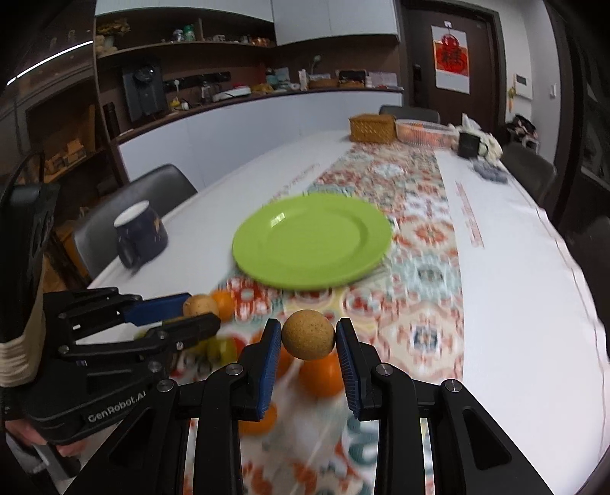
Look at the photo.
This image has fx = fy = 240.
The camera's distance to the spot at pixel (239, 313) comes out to 246 millimetres.
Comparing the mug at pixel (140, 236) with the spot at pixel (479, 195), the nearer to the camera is the mug at pixel (140, 236).
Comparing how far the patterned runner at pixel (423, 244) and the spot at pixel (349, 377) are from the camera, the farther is the patterned runner at pixel (423, 244).
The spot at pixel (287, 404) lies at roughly 167 millimetres from the camera.
